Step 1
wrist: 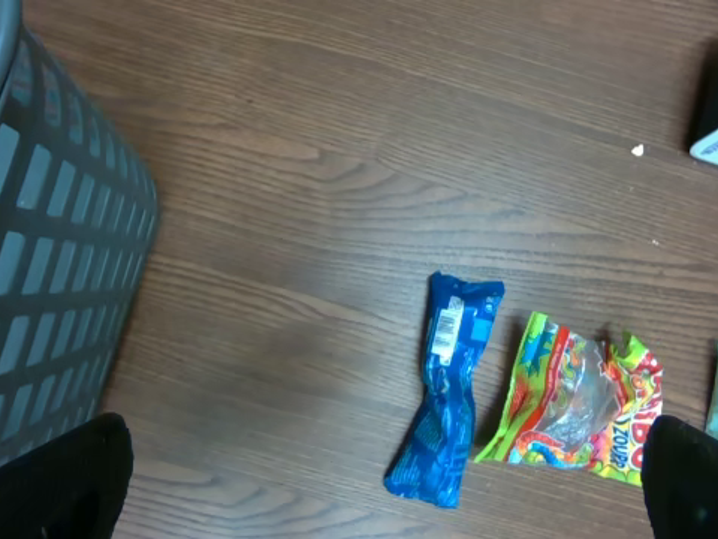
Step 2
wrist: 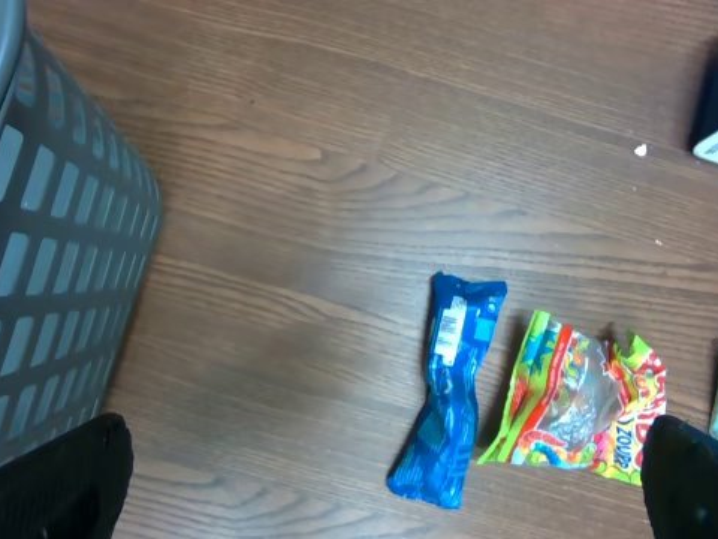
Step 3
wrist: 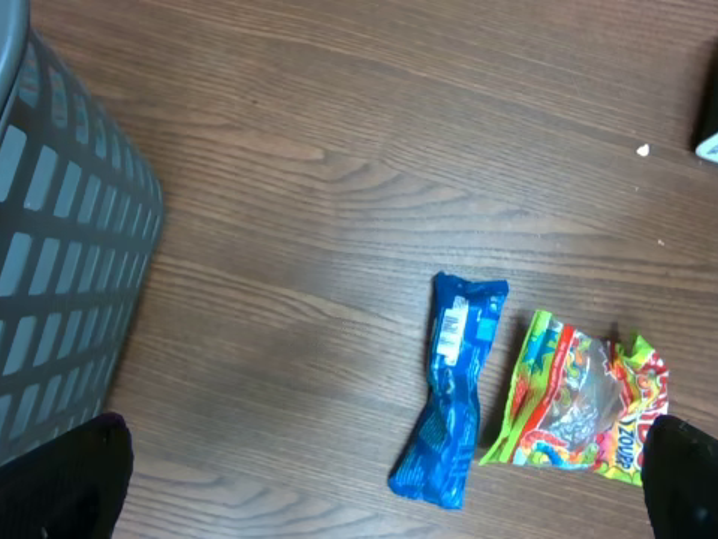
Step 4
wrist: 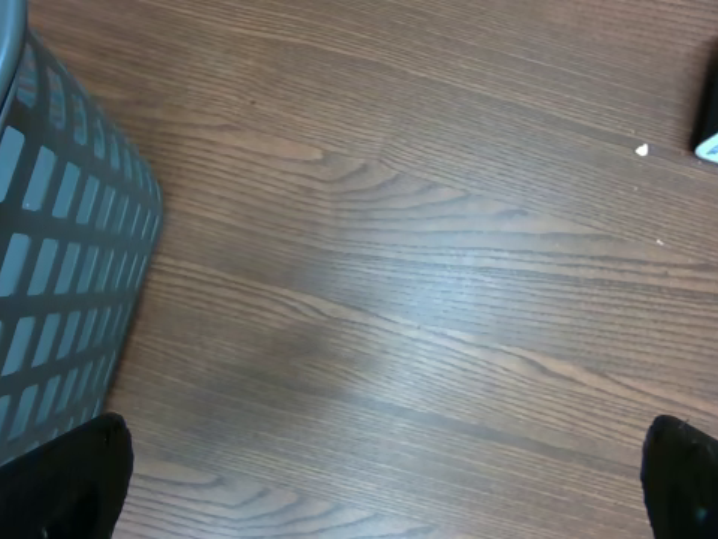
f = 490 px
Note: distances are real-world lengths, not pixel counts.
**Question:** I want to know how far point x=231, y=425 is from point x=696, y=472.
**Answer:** ~38.1 cm

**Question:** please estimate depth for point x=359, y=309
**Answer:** ~41.3 cm

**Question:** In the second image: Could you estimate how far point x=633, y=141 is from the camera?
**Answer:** ~42.9 cm

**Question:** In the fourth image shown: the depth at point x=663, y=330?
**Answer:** ~42.1 cm

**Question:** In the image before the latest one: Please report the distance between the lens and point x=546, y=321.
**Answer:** ~37.8 cm

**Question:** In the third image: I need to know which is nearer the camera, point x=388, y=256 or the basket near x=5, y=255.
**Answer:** the basket near x=5, y=255

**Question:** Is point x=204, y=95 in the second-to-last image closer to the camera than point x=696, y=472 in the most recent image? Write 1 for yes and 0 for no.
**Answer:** 0

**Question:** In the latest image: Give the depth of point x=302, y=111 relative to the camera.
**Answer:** ~42.0 cm

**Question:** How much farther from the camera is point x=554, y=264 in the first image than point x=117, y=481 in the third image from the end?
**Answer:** 33.0 cm

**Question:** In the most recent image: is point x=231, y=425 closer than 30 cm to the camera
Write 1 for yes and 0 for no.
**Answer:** 0

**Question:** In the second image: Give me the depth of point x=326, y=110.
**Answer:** ~42.0 cm

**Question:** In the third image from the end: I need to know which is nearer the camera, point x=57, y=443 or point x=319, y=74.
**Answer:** point x=57, y=443

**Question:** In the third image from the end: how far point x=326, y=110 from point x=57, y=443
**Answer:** ~37.8 cm

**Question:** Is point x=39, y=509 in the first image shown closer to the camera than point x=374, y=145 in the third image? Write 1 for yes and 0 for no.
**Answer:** 1

